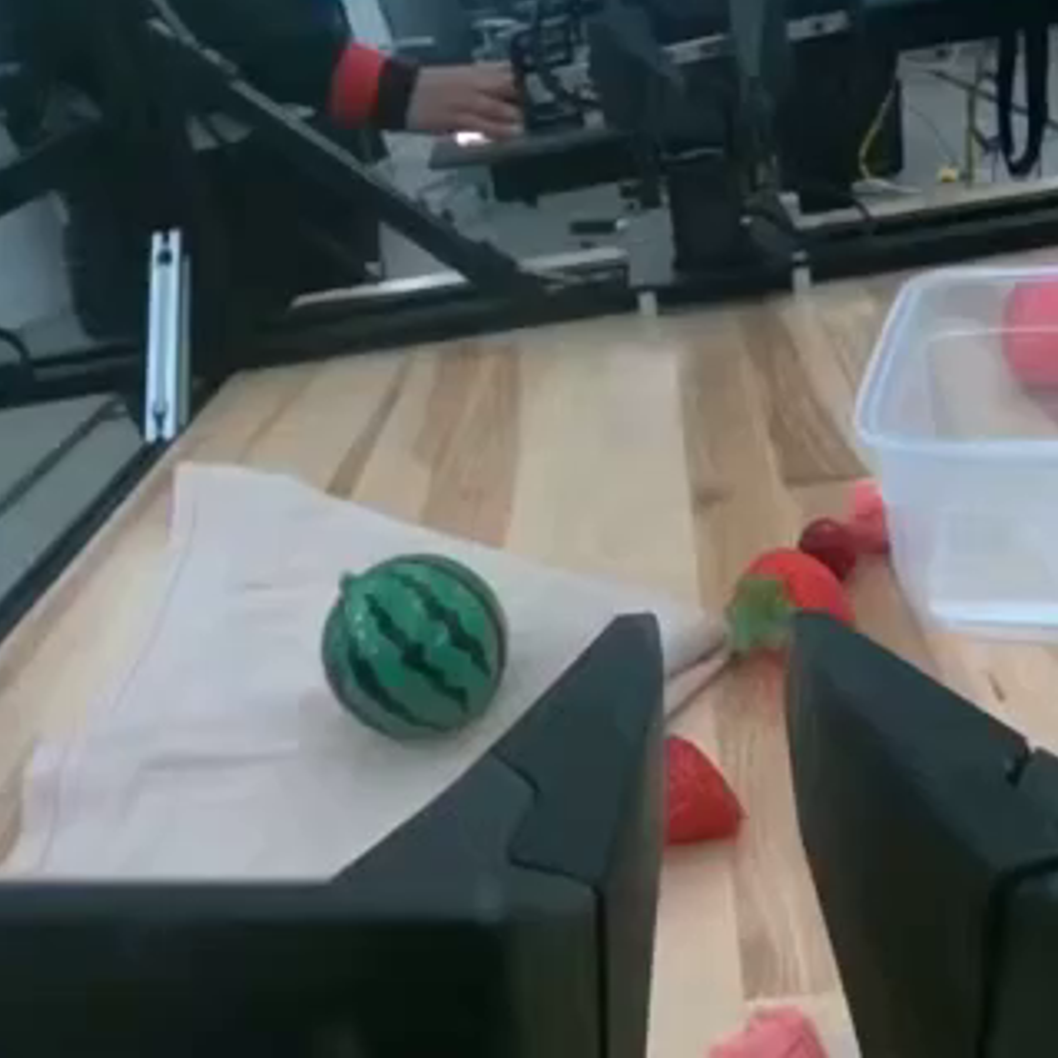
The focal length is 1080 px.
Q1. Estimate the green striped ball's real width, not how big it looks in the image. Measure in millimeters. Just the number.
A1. 60

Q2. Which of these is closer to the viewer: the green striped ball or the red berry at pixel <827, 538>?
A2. green striped ball

